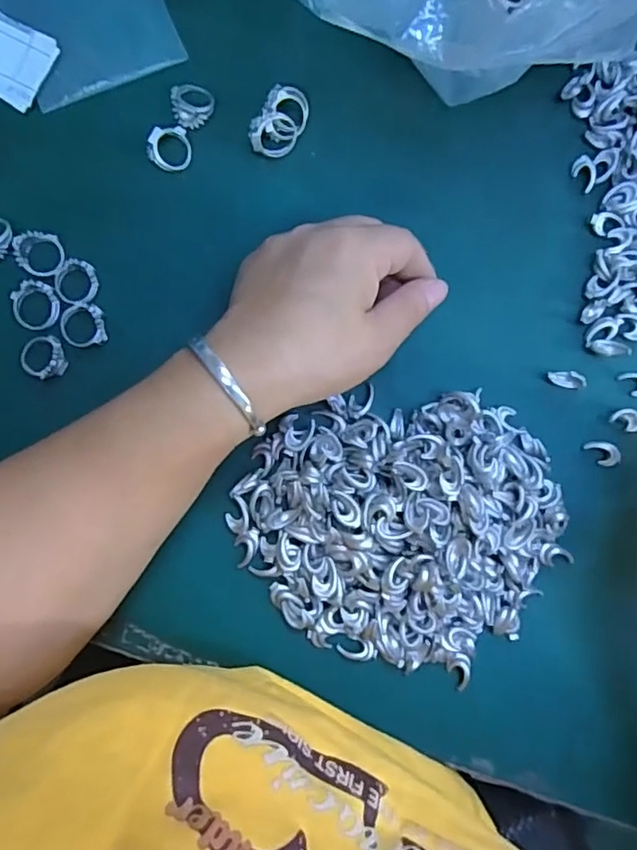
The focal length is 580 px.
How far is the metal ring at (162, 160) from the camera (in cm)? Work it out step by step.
Opposite edges: (169, 126), (169, 172)
Real size ≈ 2.3 cm
Apparent size = 172 - 126 = 46 px
Depth = focal length * real size / apparent size = 580 * 2.3 / 46 = 29.0 cm
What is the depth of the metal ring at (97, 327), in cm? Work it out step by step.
Opposite edges: (59, 326), (105, 326)
Real size ≈ 2.3 cm
Apparent size = 105 - 59 = 46 px
Depth = focal length * real size / apparent size = 580 * 2.3 / 46 = 29.0 cm
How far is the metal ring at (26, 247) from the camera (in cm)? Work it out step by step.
Opposite edges: (12, 254), (64, 254)
Real size ≈ 2.6 cm
Apparent size = 64 - 12 = 52 px
Depth = focal length * real size / apparent size = 580 * 2.6 / 52 = 29.0 cm
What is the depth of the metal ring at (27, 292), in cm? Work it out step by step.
Opposite edges: (32, 280), (32, 331)
Real size ≈ 2.5 cm
Apparent size = 331 - 280 = 51 px
Depth = focal length * real size / apparent size = 580 * 2.5 / 51 = 28.4 cm
